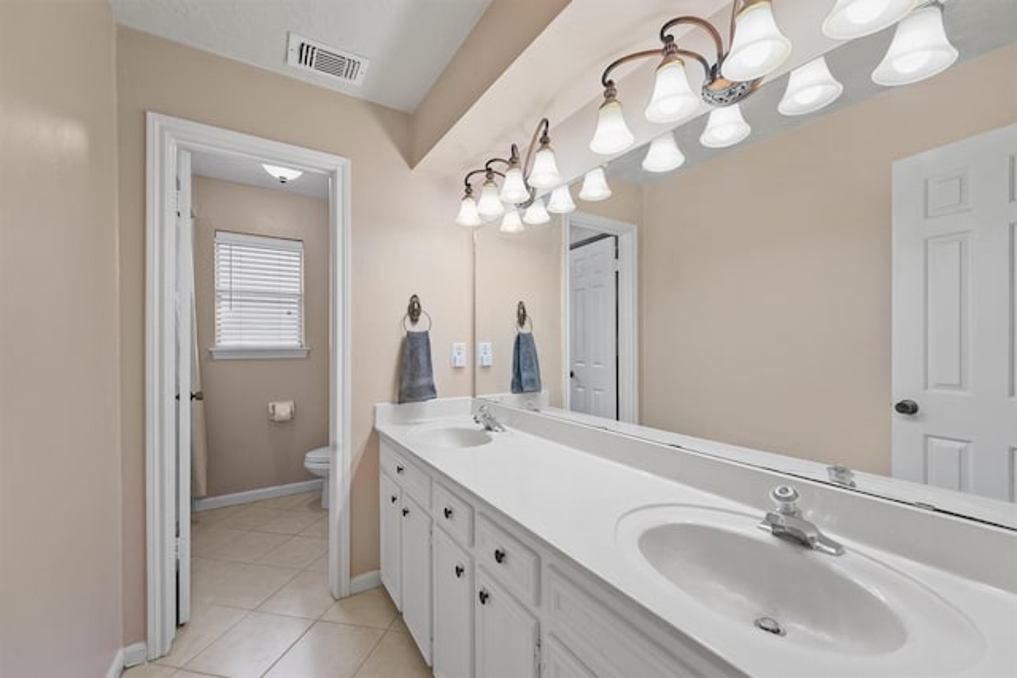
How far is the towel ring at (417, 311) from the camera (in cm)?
216.0
